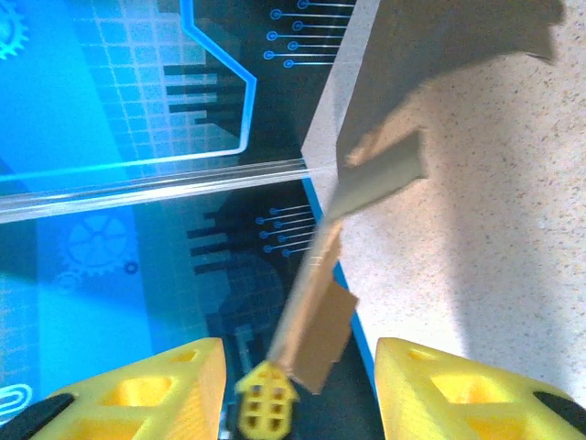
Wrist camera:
What's the distance to the spot at (138,45) from the camera position in cm? Answer in JSON. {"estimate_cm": 51.8}
What's the distance to the spot at (303,155) from the camera position in cm? Answer in JSON. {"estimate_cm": 86.9}
What's the distance to the spot at (338,158) from the camera position in cm? Answer in JSON. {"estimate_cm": 69.5}
What's the distance to the spot at (431,41) from the camera position in cm? Answer in JSON. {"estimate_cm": 41.4}
What's the distance to the spot at (123,252) from the camera position in cm? Answer in JSON. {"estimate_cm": 75.9}
What's the distance to the spot at (315,228) from the camera position in cm? Answer in JSON. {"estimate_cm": 88.2}
